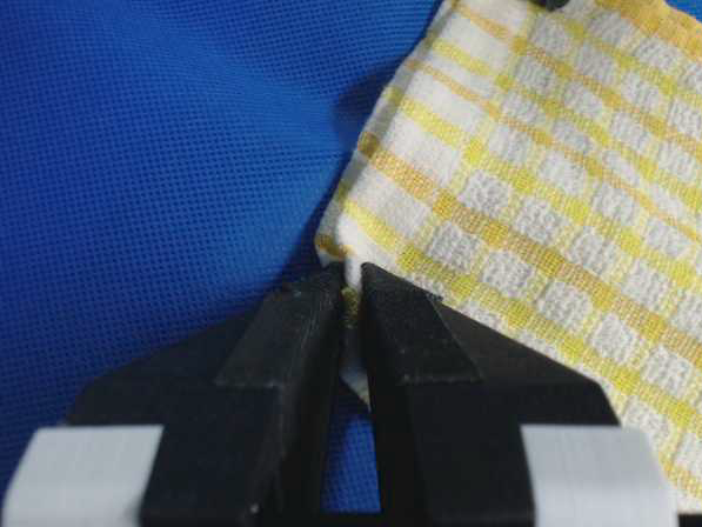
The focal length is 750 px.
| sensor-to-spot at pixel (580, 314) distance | 6.8 inches. |
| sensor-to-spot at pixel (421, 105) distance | 7.0 inches. |
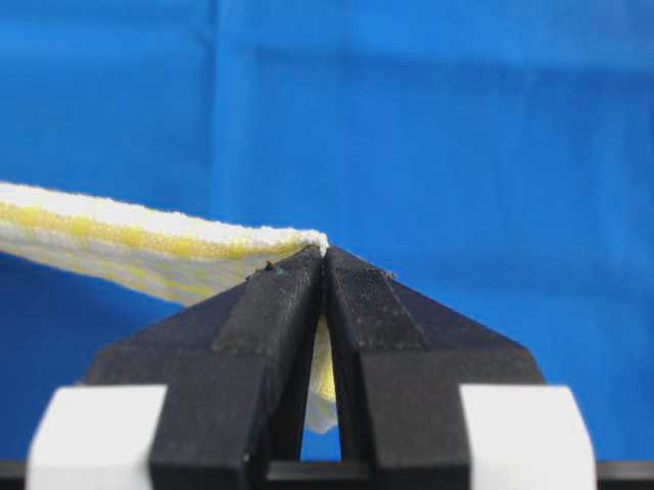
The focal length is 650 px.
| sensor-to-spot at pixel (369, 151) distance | 14.2 inches. |
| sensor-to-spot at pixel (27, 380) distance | 11.1 inches. |
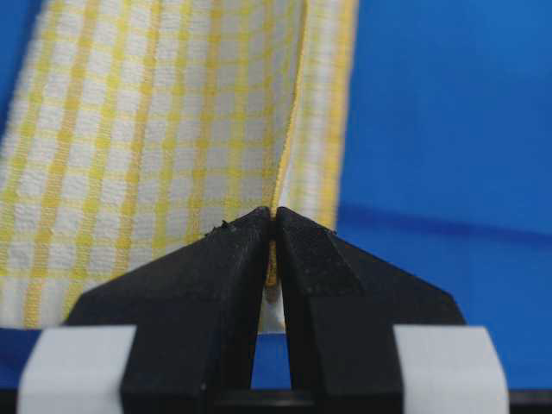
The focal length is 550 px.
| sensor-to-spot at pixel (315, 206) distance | 9.2 inches. |
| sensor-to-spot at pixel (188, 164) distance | 8.4 inches. |
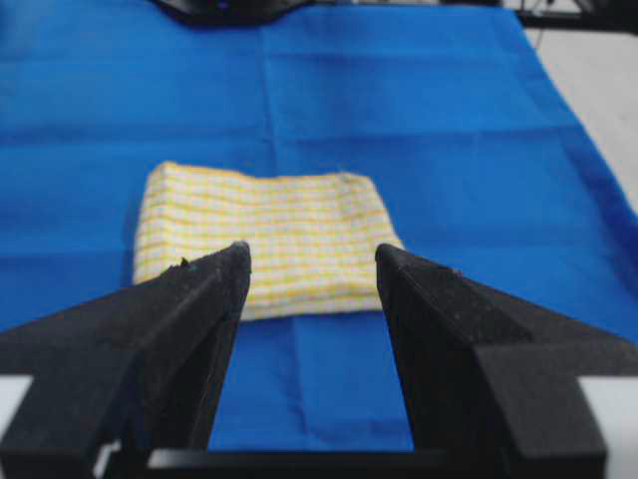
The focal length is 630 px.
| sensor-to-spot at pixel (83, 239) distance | 17.8 inches. |
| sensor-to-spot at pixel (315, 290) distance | 16.5 inches. |
